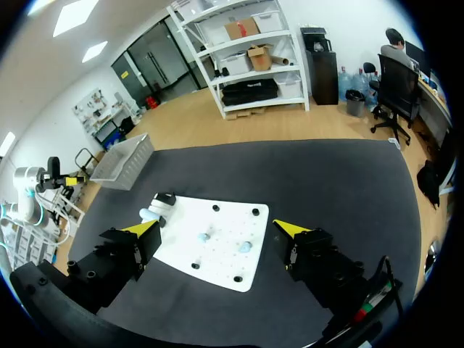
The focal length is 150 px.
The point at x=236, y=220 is 0 millimeters above the table.
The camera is 260 millimeters above the table.
